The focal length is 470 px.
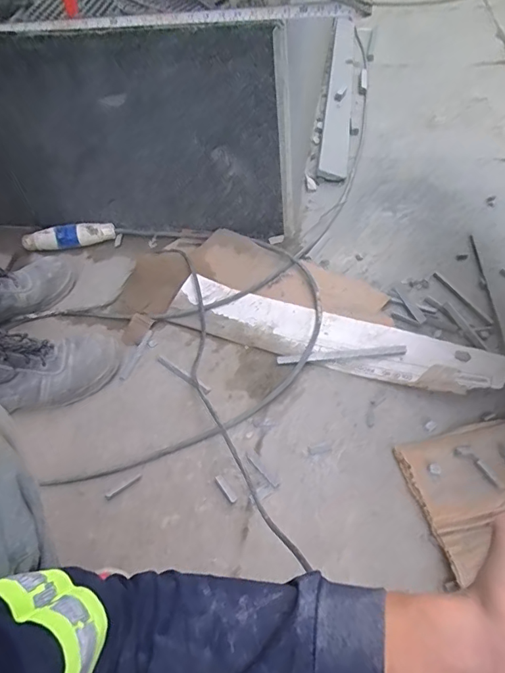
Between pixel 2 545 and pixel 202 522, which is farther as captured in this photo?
pixel 202 522

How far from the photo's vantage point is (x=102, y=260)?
1.027 metres

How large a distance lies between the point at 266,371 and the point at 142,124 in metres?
0.521

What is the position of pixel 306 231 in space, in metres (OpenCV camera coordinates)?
(0.117, -0.230, 1.018)

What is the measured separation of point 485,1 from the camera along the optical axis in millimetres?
1948

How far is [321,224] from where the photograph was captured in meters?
1.026

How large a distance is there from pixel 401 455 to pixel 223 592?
427 mm

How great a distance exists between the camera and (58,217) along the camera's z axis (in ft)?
3.341

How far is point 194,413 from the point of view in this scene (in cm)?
73.4

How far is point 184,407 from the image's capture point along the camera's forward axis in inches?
29.28

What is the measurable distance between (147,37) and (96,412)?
0.612 meters

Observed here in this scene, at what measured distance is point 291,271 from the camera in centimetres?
92.5

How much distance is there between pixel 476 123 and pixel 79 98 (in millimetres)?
1035

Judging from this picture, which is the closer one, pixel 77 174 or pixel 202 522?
pixel 202 522

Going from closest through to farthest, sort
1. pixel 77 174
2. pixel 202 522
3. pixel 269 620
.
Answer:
pixel 269 620, pixel 202 522, pixel 77 174

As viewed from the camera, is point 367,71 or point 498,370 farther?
point 367,71

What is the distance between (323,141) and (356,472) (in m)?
0.916

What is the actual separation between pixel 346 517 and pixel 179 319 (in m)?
0.450

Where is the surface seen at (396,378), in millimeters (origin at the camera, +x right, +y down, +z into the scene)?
(228, 67, 736)

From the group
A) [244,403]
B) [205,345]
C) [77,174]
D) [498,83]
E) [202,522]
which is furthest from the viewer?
[498,83]

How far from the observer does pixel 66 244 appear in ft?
3.325

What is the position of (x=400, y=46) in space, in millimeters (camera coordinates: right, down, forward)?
(527, -1034, 1664)

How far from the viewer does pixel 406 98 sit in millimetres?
1411
